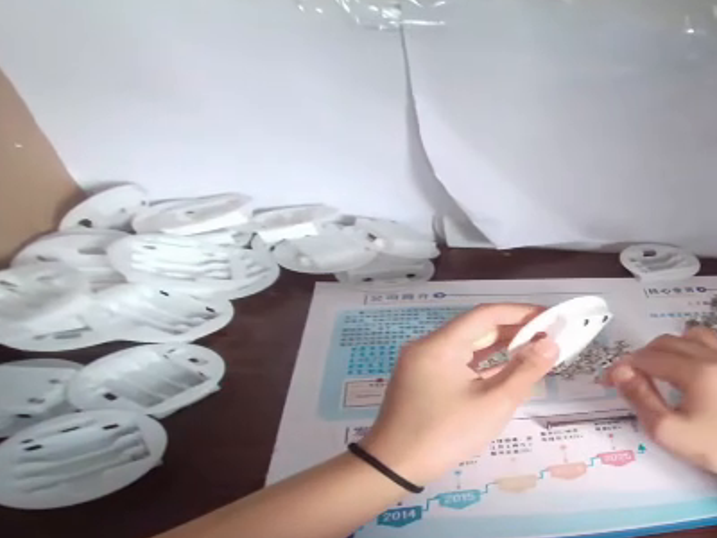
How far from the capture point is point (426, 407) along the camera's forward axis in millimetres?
274

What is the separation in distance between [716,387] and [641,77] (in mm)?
287

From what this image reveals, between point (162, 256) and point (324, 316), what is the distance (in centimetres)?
11.3

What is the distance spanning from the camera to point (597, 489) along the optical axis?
0.279 meters

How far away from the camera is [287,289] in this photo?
51.0cm

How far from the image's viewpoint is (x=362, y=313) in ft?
1.500

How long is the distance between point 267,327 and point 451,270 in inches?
5.75

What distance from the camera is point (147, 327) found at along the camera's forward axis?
451 mm

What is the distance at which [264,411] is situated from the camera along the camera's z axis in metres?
0.386

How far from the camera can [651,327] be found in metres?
0.395

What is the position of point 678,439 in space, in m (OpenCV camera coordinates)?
(0.137, 0.104, 0.239)

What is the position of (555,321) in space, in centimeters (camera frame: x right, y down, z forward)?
(8.8, 3.0, 29.0)

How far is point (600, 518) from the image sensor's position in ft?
0.839

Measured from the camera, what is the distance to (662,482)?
0.892 ft

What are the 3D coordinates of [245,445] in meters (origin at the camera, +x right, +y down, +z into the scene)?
(-0.061, 0.127, 0.366)
